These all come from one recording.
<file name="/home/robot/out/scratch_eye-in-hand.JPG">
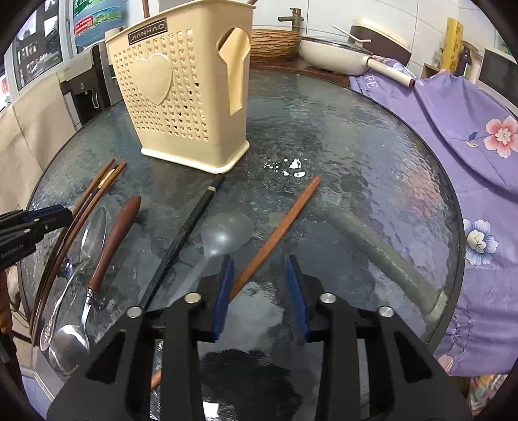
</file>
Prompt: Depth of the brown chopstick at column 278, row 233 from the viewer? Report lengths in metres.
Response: 0.148 m

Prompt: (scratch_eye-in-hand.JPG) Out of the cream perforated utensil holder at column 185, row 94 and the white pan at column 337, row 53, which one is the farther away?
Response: The white pan

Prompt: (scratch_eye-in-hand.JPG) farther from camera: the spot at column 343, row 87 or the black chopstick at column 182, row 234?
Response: The spot at column 343, row 87

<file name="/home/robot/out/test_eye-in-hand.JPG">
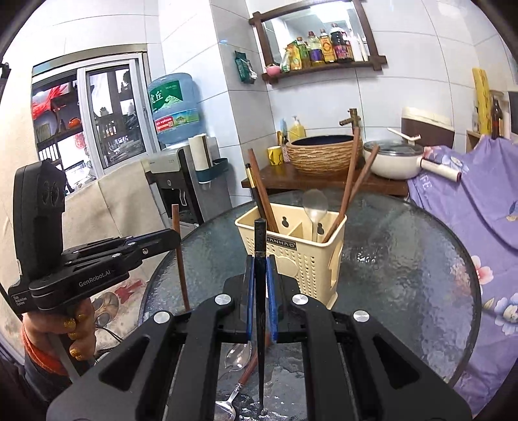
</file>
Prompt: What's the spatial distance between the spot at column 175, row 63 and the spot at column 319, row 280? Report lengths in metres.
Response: 1.394 m

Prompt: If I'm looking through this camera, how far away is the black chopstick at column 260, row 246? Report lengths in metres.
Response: 0.120 m

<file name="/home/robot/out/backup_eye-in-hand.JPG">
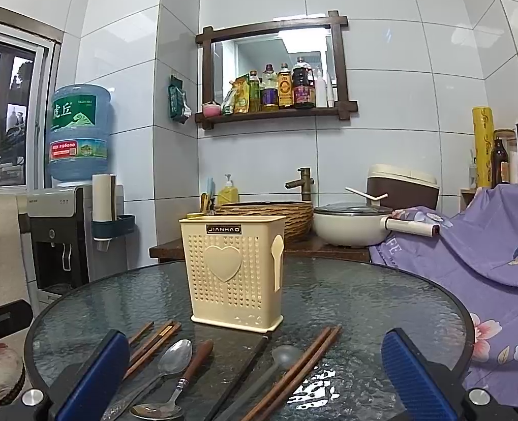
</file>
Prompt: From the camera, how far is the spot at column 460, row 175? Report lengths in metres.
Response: 1.248 m

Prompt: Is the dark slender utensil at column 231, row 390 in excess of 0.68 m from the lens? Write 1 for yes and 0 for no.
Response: 0

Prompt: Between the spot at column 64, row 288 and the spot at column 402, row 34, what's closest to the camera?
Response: The spot at column 64, row 288

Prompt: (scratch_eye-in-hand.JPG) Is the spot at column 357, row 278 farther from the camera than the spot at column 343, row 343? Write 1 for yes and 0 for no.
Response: 1

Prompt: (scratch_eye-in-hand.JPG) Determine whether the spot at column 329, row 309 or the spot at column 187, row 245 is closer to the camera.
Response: The spot at column 329, row 309

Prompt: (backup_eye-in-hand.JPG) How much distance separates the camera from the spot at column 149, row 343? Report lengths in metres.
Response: 0.362 m

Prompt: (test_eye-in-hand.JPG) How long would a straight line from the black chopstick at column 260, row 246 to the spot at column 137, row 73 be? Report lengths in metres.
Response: 1.397 m

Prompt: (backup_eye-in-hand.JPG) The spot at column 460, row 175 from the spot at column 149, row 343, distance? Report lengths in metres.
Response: 1.449 m

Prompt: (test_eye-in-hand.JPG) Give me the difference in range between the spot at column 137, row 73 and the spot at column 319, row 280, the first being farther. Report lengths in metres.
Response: 0.641 m

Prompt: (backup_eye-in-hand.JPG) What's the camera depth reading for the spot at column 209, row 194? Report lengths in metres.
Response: 1.533 m

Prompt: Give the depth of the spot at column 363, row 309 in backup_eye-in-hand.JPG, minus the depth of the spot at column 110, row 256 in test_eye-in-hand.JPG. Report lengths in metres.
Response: 0.368 m

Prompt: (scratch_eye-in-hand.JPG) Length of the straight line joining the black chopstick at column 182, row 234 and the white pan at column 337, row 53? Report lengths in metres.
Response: 0.705 m

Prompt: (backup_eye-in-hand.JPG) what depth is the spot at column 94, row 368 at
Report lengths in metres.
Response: 0.079 m

